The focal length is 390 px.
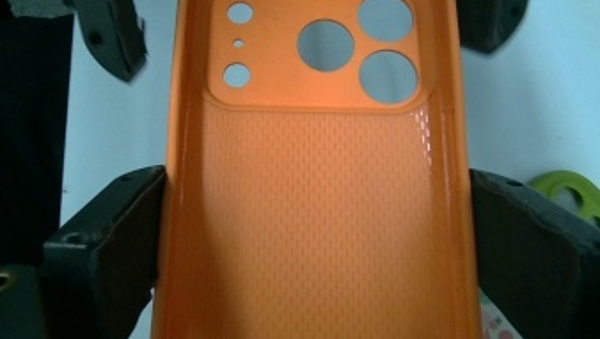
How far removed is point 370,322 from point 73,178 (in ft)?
0.569

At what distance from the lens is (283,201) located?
0.293 ft

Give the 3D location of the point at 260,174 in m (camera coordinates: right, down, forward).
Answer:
(-0.009, 0.001, 0.090)

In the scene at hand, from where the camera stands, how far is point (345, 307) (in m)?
0.085

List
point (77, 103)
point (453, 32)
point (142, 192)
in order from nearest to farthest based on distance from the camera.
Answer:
point (142, 192) → point (453, 32) → point (77, 103)

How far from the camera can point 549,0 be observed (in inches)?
9.32

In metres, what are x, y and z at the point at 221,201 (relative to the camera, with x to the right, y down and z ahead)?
(-0.018, 0.007, 0.088)

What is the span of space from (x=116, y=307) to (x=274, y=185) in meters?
0.041

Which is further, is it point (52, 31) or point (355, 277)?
point (52, 31)

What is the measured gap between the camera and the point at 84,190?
191mm

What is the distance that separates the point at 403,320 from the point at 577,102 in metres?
0.194

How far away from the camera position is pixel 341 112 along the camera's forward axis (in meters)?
0.094

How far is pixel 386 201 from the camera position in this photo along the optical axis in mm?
91

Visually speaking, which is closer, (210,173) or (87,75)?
(210,173)

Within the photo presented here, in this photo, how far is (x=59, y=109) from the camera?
277 mm

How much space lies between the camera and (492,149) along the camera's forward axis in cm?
20.4

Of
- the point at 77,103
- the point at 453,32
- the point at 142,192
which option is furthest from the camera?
the point at 77,103

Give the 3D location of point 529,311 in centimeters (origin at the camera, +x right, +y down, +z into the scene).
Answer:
(4.0, 2.5, 7.0)

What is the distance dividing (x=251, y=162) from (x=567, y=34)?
0.751 feet

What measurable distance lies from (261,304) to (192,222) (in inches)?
0.93

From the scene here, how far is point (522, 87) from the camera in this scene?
0.712ft

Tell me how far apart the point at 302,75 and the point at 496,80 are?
164mm
